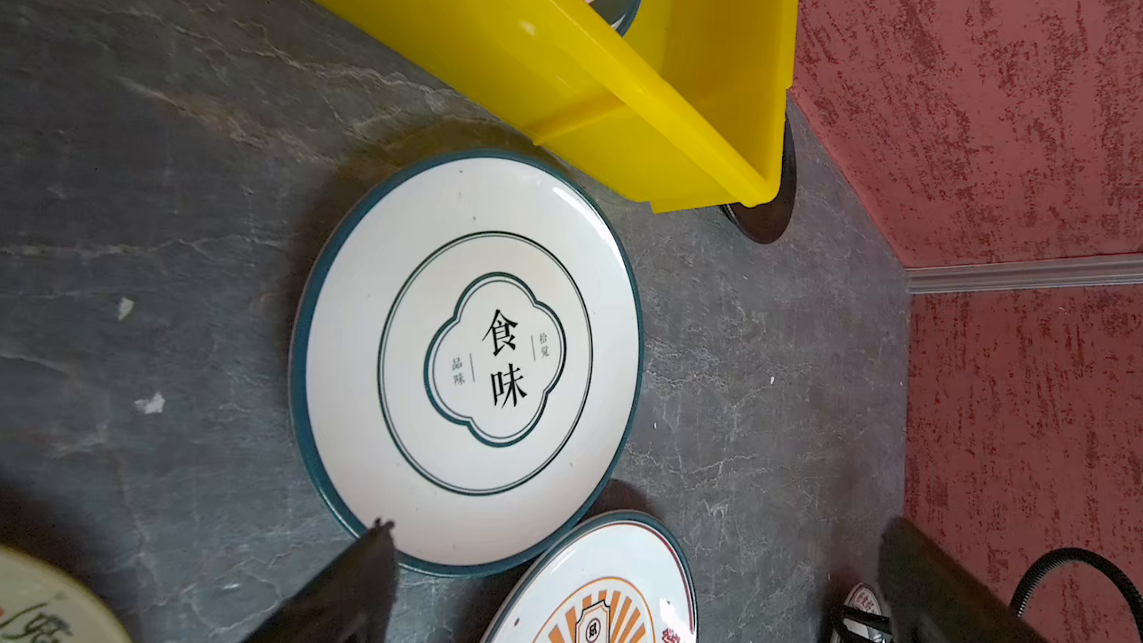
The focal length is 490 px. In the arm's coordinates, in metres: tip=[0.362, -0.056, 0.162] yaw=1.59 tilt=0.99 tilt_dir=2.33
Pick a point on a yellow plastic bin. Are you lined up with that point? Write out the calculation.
Yellow plastic bin: at (660, 103)
Spot straight below the gripper: (356, 449)
Error right in the picture ≈ 0.074 m
Error up in the picture ≈ 0.128 m
Picture right, in the arm's axes = (cos(yaw), sin(yaw)) = (cos(1.59), sin(1.59)) = (-0.019, 1.000)
Picture up, in the arm's axes = (-sin(yaw), cos(yaw)) = (-1.000, -0.019)
Move = error right × picture right + error up × picture up = 0.074 × (-0.019, 1.000) + 0.128 × (-1.000, -0.019) = (-0.129, 0.072) m
Target = tip + move = (0.362, -0.056) + (-0.129, 0.072) = (0.233, 0.016) m
Distance to move = √((-0.129)² + 0.072²) = 0.148 m
Lined up (within 0.02 m)? 0.148 ≥ 0.02, so no
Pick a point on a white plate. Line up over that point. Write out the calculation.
White plate: at (466, 352)
Spot straight below the gripper: (356, 449)
Error right in the picture ≈ 0.047 m
Error up in the picture ≈ 0.033 m
Picture right, in the arm's axes = (cos(yaw), sin(yaw)) = (cos(1.59), sin(1.59)) = (-0.019, 1.000)
Picture up, in the arm's axes = (-sin(yaw), cos(yaw)) = (-1.000, -0.019)
Move = error right × picture right + error up × picture up = 0.047 × (-0.019, 1.000) + 0.033 × (-1.000, -0.019) = (-0.034, 0.046) m
Target = tip + move = (0.362, -0.056) + (-0.034, 0.046) = (0.328, -0.010) m
Distance to move = √((-0.034)² + 0.046²) = 0.057 m
Lined up already (within 0.02 m)? 0.057 ≥ 0.02, so no
